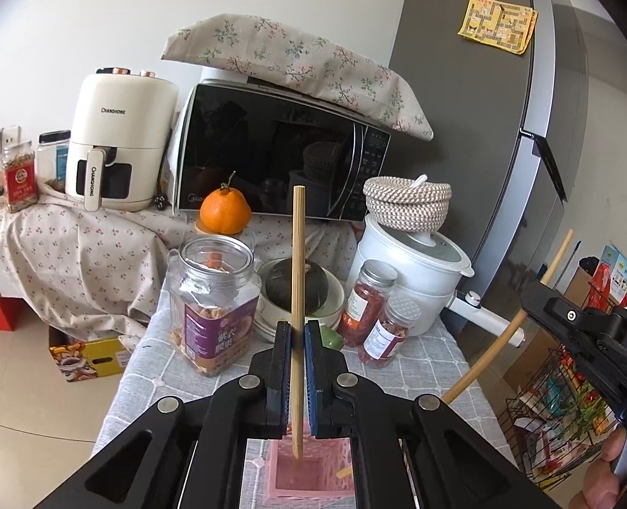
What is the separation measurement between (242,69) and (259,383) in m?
0.449

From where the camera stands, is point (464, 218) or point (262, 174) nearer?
point (262, 174)

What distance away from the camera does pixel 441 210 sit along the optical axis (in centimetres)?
43.3

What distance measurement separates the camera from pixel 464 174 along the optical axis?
599mm

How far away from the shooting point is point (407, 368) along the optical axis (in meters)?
0.423

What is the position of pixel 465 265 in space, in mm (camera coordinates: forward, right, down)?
(439, 286, 19)

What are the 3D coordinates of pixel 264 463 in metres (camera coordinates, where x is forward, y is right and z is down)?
(0.224, -0.051, 0.235)

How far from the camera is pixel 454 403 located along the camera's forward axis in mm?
364

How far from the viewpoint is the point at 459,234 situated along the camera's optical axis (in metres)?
0.624

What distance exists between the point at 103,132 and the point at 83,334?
44.9cm

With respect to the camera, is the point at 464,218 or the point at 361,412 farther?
the point at 464,218

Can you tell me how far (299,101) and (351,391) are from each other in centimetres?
50.9

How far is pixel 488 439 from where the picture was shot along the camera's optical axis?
290mm

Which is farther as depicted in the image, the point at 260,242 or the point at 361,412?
the point at 260,242

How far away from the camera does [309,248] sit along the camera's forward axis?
2.294 ft

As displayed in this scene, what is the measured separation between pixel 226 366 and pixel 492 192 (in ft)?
2.219

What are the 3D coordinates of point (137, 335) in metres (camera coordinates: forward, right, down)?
(0.487, -0.403, 0.186)

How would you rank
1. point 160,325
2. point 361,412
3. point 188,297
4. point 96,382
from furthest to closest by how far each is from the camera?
point 96,382 → point 160,325 → point 188,297 → point 361,412

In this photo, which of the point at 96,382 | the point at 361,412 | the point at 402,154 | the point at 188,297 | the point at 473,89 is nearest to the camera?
the point at 361,412

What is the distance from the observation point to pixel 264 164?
0.496 meters

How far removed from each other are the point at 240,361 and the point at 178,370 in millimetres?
94

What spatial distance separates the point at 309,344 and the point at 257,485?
0.237 meters

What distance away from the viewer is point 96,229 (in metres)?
0.390
